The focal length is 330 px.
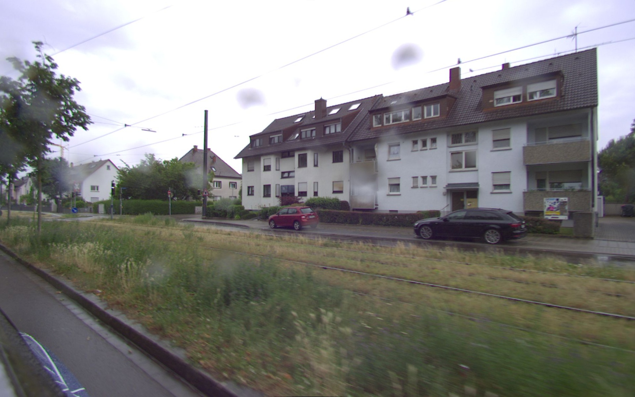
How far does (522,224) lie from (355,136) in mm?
17744

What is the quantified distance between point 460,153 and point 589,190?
24.9ft

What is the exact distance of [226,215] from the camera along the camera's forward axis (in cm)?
3346

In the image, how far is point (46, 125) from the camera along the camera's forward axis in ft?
36.2

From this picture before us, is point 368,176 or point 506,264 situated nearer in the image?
point 506,264

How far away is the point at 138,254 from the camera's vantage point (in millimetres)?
8724

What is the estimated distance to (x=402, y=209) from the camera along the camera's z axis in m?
26.1

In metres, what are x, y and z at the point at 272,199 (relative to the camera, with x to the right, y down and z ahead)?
(-4.29, 0.19, 34.89)

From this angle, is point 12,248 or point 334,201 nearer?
point 12,248

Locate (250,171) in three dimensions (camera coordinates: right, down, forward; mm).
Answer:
(-7217, -2883, 38534)

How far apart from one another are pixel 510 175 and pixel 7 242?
25.6m

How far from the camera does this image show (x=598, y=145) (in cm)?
1845

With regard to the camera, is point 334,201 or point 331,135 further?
point 331,135

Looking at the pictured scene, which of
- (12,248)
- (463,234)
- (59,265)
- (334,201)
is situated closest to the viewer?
(59,265)

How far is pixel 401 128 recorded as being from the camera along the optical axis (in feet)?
86.6

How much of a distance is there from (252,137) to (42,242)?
30297mm

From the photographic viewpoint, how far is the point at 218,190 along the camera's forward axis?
6544 cm

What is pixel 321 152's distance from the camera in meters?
31.5

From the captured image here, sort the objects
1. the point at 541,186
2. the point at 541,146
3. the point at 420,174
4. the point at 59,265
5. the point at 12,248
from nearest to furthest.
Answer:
the point at 59,265, the point at 12,248, the point at 541,146, the point at 541,186, the point at 420,174

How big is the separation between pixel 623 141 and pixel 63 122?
178ft

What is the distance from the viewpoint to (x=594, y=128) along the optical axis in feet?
60.8

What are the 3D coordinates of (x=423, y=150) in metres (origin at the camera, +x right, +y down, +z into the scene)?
(8.40, -3.46, 25.05)

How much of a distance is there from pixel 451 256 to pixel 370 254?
95.7 inches
